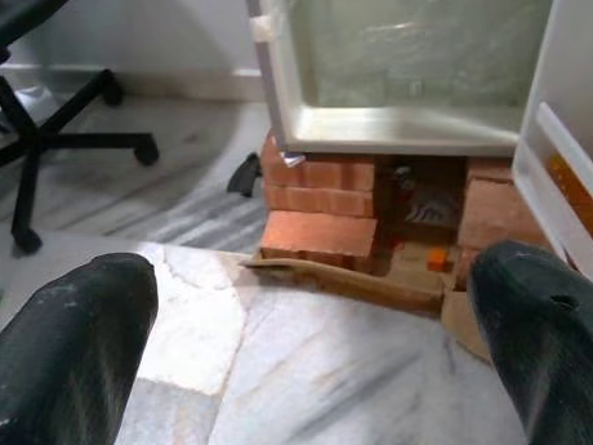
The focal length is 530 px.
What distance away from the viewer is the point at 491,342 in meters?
0.093

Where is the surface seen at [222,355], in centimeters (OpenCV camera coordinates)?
(-12.7, 22.7, 88.7)

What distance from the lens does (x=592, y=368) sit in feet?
0.212

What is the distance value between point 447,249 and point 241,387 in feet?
1.436

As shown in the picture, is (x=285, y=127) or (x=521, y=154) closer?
(x=521, y=154)

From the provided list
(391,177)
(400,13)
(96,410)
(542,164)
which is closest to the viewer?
(96,410)

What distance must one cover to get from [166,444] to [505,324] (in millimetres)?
820

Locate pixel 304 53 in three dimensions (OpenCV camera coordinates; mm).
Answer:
(13, -272, 863)

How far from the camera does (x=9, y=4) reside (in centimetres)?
93.1

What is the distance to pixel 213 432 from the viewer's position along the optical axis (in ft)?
2.637

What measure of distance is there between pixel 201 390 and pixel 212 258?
27.7 centimetres

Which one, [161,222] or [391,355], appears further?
[161,222]

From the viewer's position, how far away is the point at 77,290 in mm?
73

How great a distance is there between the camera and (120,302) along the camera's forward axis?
0.081m

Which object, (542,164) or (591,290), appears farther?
(542,164)

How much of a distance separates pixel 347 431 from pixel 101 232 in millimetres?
704

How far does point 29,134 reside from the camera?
50.60 inches

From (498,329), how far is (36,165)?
4.497 feet

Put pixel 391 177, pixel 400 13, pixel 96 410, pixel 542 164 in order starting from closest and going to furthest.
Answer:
pixel 96 410 → pixel 542 164 → pixel 400 13 → pixel 391 177

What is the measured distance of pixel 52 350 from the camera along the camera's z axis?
0.205ft

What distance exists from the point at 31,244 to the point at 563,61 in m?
1.071

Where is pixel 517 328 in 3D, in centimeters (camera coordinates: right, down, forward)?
(3.4, 1.7, 8.2)

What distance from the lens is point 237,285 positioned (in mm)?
978
